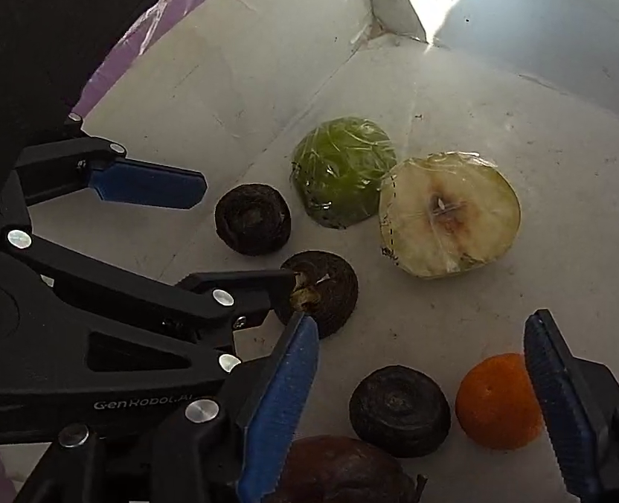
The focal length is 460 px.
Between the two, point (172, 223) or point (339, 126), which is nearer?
point (339, 126)

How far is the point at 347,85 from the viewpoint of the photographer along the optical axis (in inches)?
11.24

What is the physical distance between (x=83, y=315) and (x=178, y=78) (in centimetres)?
15.8

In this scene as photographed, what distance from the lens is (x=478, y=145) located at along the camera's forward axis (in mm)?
236

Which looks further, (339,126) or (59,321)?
(339,126)

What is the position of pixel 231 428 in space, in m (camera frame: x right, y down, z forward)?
(-0.016, 0.033, 0.082)

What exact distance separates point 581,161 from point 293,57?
178 millimetres

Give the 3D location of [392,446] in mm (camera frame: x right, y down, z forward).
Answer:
(28, 75, 164)

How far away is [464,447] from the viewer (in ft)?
0.579

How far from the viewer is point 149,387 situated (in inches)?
3.65

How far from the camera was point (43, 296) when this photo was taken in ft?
0.292

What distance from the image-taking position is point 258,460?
79mm

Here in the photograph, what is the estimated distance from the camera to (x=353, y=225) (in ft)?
0.790

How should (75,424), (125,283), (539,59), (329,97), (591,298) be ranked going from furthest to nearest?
(329,97) → (539,59) → (591,298) → (125,283) → (75,424)

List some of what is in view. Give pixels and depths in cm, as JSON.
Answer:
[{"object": "dark round fruit", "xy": [399, 410], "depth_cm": 17.0}]

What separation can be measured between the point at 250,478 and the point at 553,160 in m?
0.220

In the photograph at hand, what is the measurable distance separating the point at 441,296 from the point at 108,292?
0.150 meters

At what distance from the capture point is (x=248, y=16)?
0.220 metres
